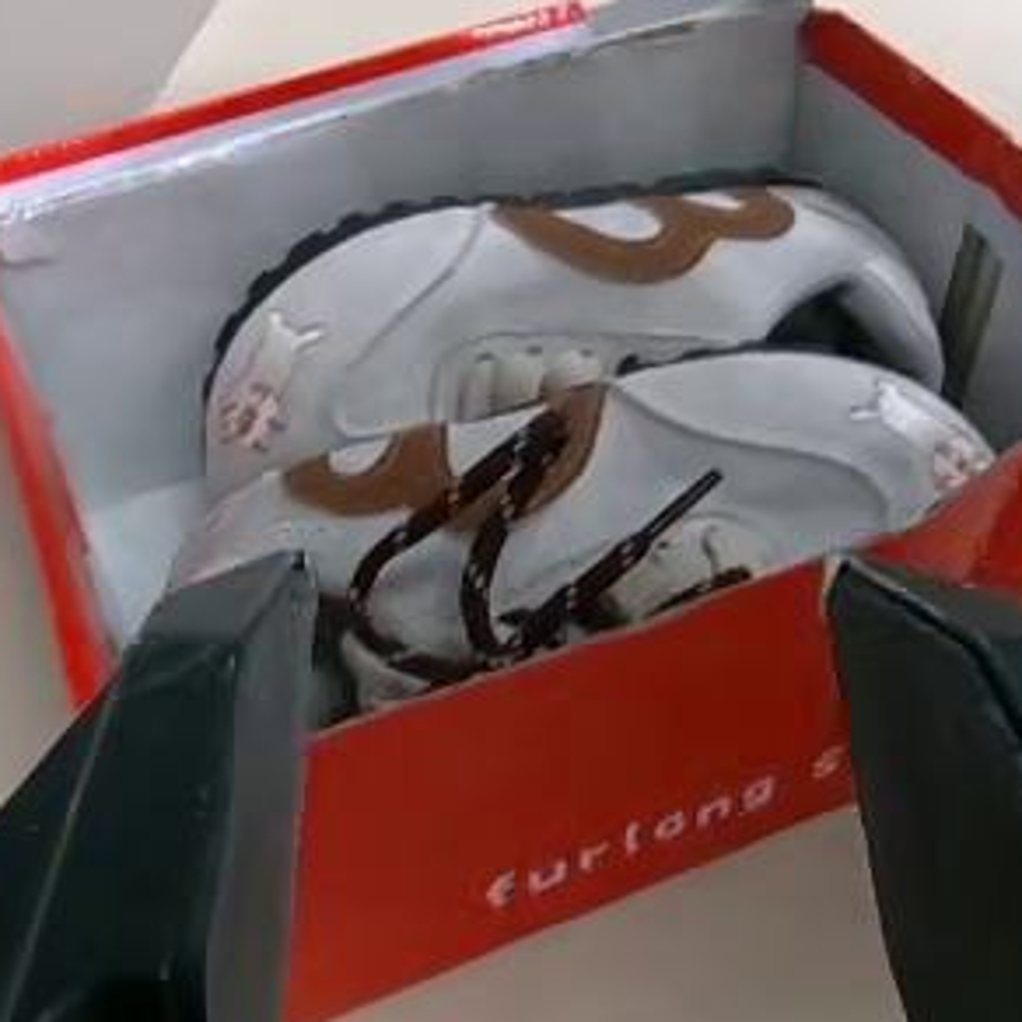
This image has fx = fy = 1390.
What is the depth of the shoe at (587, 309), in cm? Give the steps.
Real size ≈ 14.6 cm
Edge pixels: (215, 366), (900, 262)
Size in the image = √((900 - 215)² + (366 - 262)²) = 693 px
Depth = focal length · real size / size in the image = 1390 · 14.6 / 693 = 29.3 cm
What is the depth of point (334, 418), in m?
0.28
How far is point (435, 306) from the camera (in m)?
0.28
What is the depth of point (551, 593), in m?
0.23
